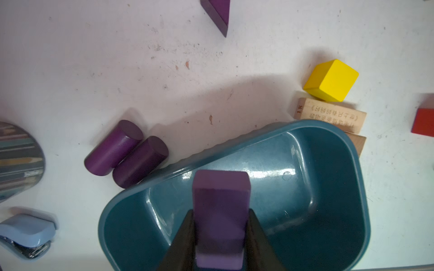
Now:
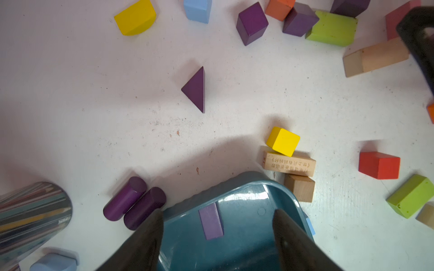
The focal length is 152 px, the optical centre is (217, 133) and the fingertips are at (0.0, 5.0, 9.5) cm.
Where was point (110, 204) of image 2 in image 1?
[94, 153]
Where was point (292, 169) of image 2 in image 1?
[335, 123]
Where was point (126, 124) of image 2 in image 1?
[115, 47]
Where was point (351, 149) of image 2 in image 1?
[408, 103]
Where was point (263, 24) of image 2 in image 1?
out of view
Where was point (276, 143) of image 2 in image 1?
[325, 82]
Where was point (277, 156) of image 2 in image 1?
[318, 104]
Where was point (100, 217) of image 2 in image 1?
[81, 171]
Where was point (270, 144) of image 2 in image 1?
[312, 86]
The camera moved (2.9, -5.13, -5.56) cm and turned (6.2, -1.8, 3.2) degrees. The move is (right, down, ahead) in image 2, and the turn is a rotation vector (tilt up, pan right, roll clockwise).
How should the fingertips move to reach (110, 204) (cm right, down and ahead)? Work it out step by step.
Same point in image 1: (94, 153)
Lens distortion: small, but non-square pixels can throw off triangulation
Depth by eye ≈ 21.9 cm
Right of the camera ≈ -15.5 cm
Down from the camera ≈ 9.7 cm
From the fingertips = (right, down, depth) − fingertips = (-15.5, 9.7, 21.9) − (0.0, 5.0, 9.5) = (-15.5, 4.7, 12.4) cm
Between the fingers? no
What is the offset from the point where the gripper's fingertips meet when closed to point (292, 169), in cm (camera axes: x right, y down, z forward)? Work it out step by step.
Same point in image 1: (335, 123)
Lens distortion: small
With the camera's turn undone = (335, 123) rotated by (-6.2, 1.8, -3.2) degrees = (342, 133)
Parallax in x = 342 − 292 = 50 px
Pixels from centre = 342 − 217 = 125 px
Depth = (focal length × move right − pixels from centre × move ahead) ÷ parallax = (152 × 2.9 − 125 × (-5.56)) ÷ 50 = (440.8 − (-695)) ÷ 50 = 1135.8 ÷ 50 = 22.7 cm
Right of the camera ≈ 11.2 cm
Down from the camera ≈ 5.2 cm
From the fingertips = (right, down, depth) − fingertips = (11.2, 5.2, 22.7) − (0.0, 5.0, 9.5) = (11.2, 0.2, 13.2) cm
Between the fingers? no
